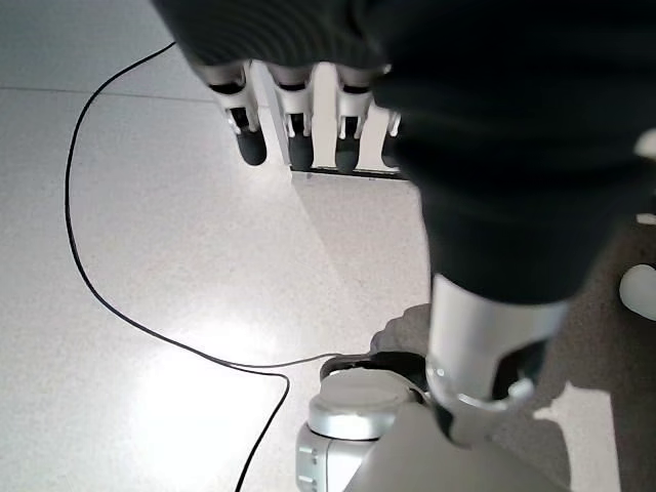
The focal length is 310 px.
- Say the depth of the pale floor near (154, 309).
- 59.0 centimetres
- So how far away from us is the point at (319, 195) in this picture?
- 63.8 centimetres
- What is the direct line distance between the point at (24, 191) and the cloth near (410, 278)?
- I can't spot any cloth.
